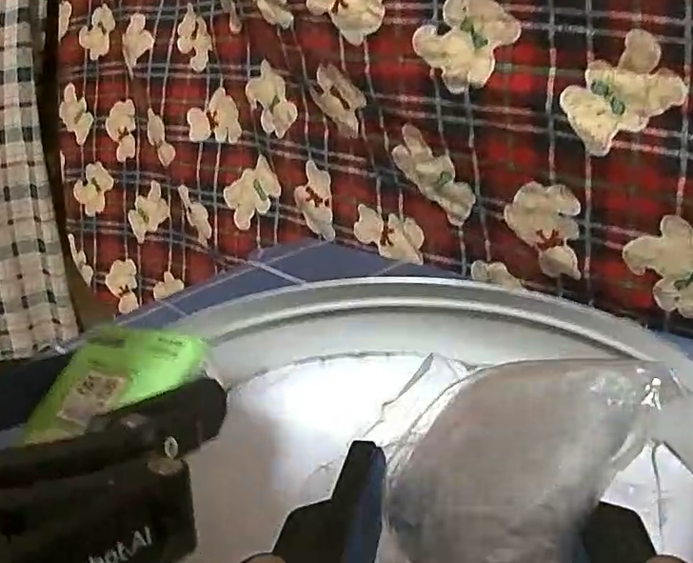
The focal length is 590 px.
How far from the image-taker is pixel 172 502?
0.10m

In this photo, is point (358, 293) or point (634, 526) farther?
point (358, 293)

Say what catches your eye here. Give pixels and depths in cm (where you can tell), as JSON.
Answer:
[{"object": "green tissue pack", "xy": [120, 381], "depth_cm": 16.5}, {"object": "crumpled clear plastic bag", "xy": [510, 491]}]

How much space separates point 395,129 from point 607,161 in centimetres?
16.9

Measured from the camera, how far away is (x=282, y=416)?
11.16 inches

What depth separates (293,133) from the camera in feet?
1.78

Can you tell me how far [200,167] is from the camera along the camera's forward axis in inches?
25.41

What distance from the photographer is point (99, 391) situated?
0.16 meters

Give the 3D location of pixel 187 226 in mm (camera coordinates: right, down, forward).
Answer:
(-200, -69, 710)

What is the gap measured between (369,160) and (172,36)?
319 mm

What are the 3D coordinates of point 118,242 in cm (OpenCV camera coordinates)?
(-31.9, -5.5, 77.0)

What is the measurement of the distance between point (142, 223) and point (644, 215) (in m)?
0.62

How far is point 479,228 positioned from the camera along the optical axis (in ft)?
1.41

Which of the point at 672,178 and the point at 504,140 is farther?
the point at 504,140

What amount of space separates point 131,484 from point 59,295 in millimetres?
836

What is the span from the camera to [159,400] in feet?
0.49

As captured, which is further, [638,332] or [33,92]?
[33,92]

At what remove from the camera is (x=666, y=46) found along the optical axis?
275 millimetres
